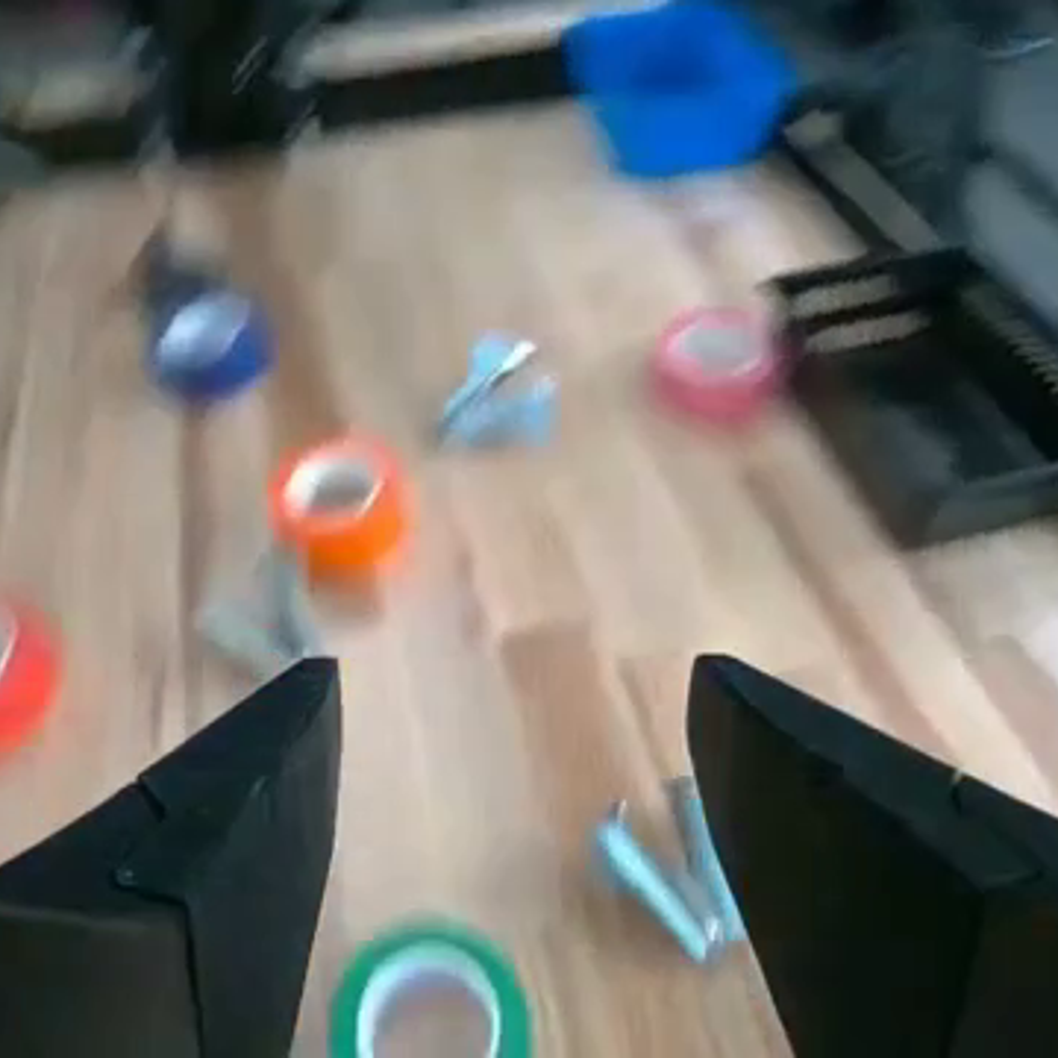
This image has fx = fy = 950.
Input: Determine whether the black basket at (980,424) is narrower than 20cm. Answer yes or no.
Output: Yes.
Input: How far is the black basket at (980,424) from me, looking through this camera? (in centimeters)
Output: 46.3cm.
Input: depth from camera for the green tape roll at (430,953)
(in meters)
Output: 0.296m.
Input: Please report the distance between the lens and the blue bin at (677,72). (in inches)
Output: 28.5in.
